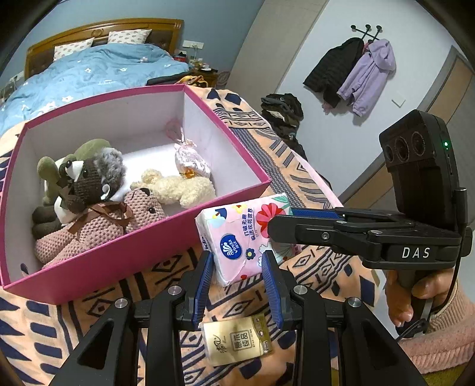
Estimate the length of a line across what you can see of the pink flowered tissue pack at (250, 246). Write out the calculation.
Actual size ≈ 5.1 cm
Edges: (239, 202), (258, 273)
Size in the image = sqrt((258 - 239)^2 + (273 - 202)^2) = 73 px
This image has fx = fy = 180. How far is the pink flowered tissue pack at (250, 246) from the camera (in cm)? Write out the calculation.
Depth = focal length * actual size / size in the image = 180 * 5.1 / 73 = 12.6 cm
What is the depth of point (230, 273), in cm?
11.3
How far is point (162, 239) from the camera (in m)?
0.152
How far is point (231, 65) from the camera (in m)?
1.808
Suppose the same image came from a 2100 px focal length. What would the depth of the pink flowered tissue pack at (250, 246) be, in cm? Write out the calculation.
Depth = focal length * actual size / size in the image = 2100 * 5.1 / 73 = 146.7 cm
